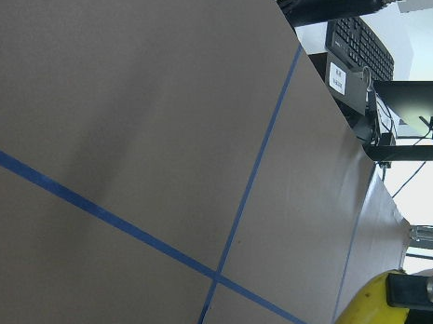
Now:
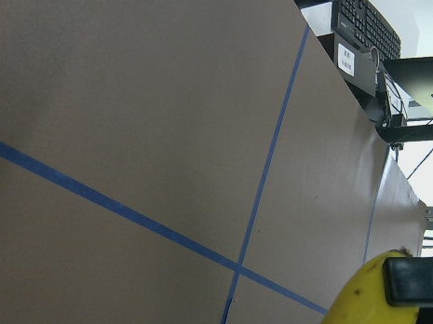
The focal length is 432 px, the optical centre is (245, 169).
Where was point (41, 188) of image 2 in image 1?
[27, 191]
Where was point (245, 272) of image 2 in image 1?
[223, 281]
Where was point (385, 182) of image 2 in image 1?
[369, 198]
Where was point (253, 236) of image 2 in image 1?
[233, 246]
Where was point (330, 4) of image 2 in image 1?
[325, 23]
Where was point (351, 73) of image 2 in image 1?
[342, 91]
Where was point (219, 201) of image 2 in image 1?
[201, 211]
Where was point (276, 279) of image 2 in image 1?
[253, 289]
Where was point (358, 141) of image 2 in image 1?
[345, 159]
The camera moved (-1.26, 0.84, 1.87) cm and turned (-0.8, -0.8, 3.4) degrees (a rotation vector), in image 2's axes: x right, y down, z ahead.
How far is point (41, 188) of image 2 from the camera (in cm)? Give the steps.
Match in image 1: (27, 191)
Lens distortion: small
Without the rotation = (27, 191) rotated by (0.8, 0.8, -3.4) degrees = (36, 197)
Shift in y = 197 − 188 = 9 px, too small to triangulate
Depth by eye ≈ 34.0 cm
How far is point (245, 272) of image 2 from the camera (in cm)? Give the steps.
Match in image 1: (223, 281)
Lens distortion: small
Without the rotation = (223, 281) rotated by (0.8, 0.8, -3.4) degrees = (236, 275)
Shift in x = 236 − 245 = -9 px, too small to triangulate
Depth by eye ≈ 55.4 cm
